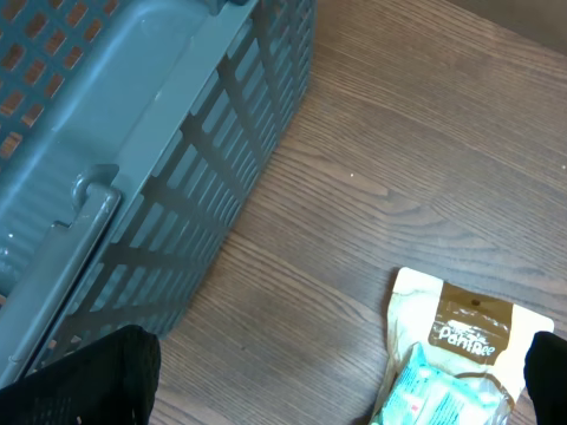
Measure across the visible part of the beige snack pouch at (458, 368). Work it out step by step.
True size ≈ 12.8 cm
Endpoints: (387, 344), (521, 389)
Size in pixels = √((521 − 387)² + (389 − 344)²) = 141 px
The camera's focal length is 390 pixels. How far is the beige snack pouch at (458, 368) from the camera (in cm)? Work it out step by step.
Distance = focal length × true size ÷ size in pixels = 390 × 12.8 ÷ 141 = 35.4 cm
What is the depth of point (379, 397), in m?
0.374
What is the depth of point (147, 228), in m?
0.220
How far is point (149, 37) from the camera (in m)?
0.442
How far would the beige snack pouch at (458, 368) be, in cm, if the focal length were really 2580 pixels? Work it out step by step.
Distance = focal length × true size ÷ size in pixels = 2580 × 12.8 ÷ 141 = 234.2 cm
